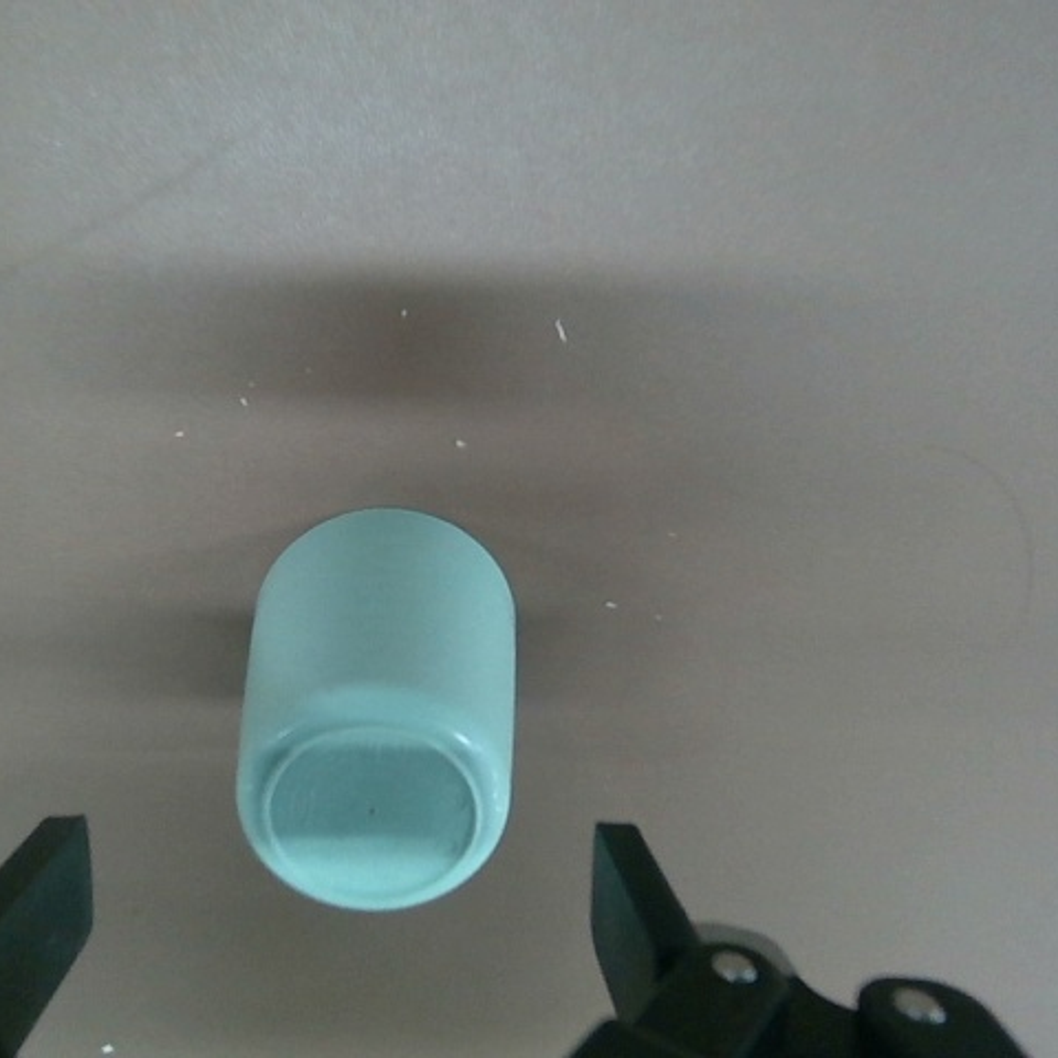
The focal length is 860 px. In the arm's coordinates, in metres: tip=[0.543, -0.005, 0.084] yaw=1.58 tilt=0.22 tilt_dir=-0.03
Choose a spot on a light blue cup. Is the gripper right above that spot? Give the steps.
Light blue cup: at (380, 688)
Going straight down, the gripper lands at: (352, 816)
Error right in the picture ≈ 0.006 m
Error up in the picture ≈ 0.027 m
Picture right, in the arm's axes = (cos(yaw), sin(yaw)) = (cos(1.58), sin(1.58)) = (-0.009, 1.000)
Picture up, in the arm's axes = (-sin(yaw), cos(yaw)) = (-1.000, -0.009)
Move = error right × picture right + error up × picture up = 0.006 × (-0.009, 1.000) + 0.027 × (-1.000, -0.009) = (-0.027, 0.006) m
Goal = tip + move = (0.543, -0.005) + (-0.027, 0.006) = (0.516, 0.001) m
Length of the move = √((-0.027)² + 0.006²) = 0.028 m
Lined up (within 0.02 m)? 0.028 ≥ 0.02, so no
